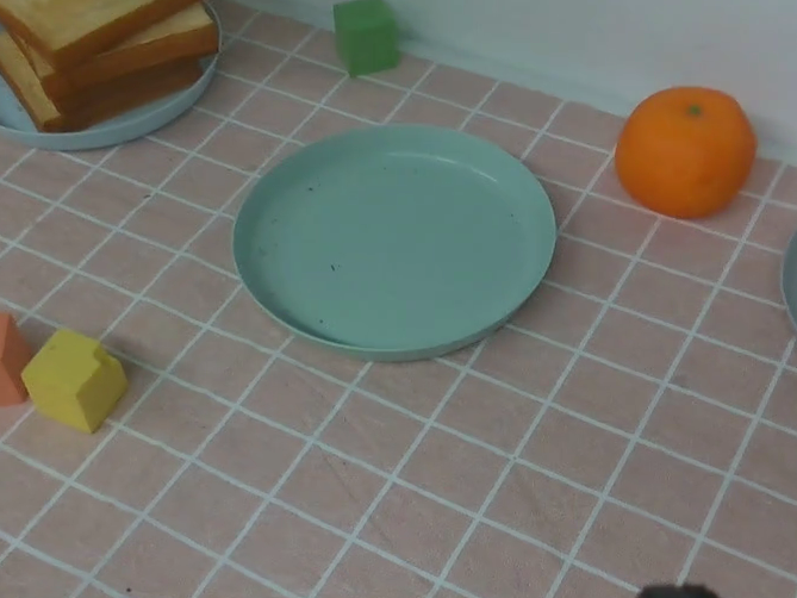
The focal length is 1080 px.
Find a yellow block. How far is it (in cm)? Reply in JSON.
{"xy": [72, 375], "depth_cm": 55.0}
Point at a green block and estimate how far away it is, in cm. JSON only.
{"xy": [363, 18], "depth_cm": 70.9}
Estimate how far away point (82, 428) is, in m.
0.571
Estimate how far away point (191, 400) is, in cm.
58.1
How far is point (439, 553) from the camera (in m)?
0.513
